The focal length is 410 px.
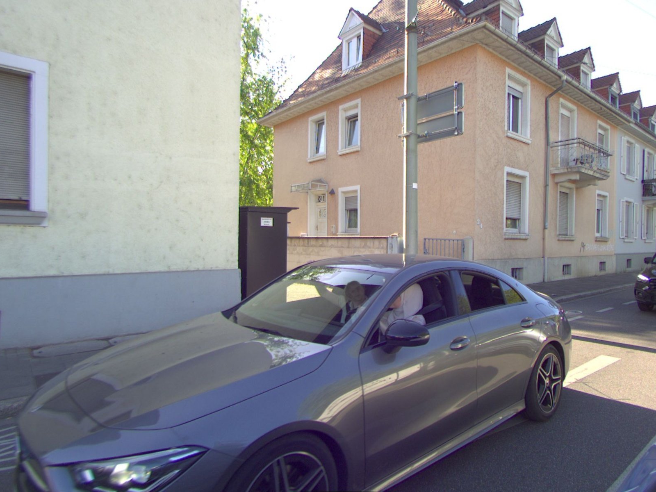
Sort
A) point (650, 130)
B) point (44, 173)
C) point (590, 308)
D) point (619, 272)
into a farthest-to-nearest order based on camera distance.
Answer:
point (650, 130) > point (619, 272) > point (590, 308) > point (44, 173)

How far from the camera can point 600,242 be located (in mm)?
18380

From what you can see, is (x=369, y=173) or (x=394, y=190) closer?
(x=394, y=190)

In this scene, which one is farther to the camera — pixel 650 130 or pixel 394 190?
pixel 650 130

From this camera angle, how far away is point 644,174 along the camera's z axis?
22.6 meters

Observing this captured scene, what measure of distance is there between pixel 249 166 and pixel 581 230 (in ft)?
65.5

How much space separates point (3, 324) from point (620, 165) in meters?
24.4

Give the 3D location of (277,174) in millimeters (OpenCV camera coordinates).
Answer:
(-2545, -3518, 20779)

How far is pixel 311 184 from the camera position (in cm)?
1693

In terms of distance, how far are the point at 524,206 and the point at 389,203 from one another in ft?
15.5

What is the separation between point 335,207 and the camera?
56.4ft

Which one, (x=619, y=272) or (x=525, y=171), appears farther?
(x=619, y=272)

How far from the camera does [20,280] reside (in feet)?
17.6

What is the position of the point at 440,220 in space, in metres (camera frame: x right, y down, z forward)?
(3.64, -0.77, 12.98)

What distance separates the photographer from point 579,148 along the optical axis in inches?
654

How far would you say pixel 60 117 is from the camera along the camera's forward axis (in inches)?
222

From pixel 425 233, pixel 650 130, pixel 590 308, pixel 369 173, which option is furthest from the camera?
pixel 650 130

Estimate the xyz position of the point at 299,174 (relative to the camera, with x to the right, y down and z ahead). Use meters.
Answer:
(-1.35, -3.24, 19.25)

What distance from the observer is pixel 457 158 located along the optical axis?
12.4 m

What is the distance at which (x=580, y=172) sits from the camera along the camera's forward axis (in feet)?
48.8

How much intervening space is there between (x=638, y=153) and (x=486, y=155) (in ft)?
51.1

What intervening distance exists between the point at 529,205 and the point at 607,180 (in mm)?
7897

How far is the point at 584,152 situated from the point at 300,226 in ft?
38.8
